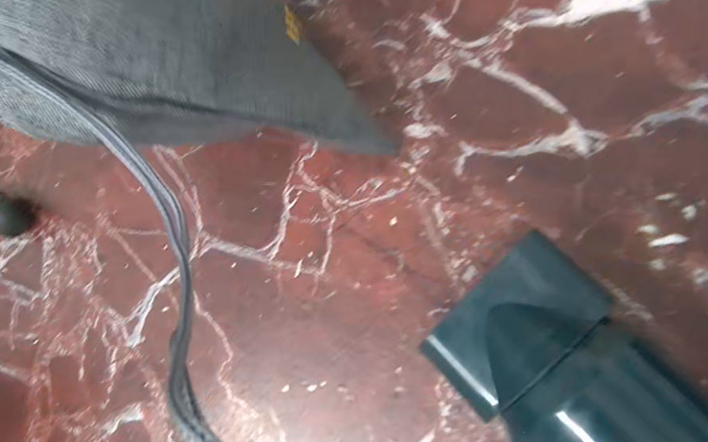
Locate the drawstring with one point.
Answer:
[185,304]

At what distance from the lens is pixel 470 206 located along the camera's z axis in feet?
0.938

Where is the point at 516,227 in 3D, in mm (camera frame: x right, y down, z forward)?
(75, 2, 279)

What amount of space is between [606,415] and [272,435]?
16.4 centimetres

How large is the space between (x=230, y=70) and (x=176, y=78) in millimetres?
32

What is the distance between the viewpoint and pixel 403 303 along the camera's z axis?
0.287 meters

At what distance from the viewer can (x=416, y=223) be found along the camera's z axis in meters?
0.292

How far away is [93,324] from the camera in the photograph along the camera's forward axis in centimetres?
33.8

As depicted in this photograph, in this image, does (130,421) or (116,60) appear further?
(130,421)

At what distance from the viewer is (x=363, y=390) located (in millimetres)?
287

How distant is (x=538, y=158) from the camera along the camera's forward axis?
28.1 cm

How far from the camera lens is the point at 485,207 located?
284 millimetres

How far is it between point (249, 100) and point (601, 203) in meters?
0.168

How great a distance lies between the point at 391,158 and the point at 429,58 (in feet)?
0.185

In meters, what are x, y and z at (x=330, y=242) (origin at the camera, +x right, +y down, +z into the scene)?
(-0.015, 0.010, 0.302)

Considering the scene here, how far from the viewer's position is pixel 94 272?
0.343 metres

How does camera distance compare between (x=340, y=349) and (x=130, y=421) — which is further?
(x=130, y=421)

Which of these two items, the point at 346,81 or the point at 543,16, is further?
the point at 346,81
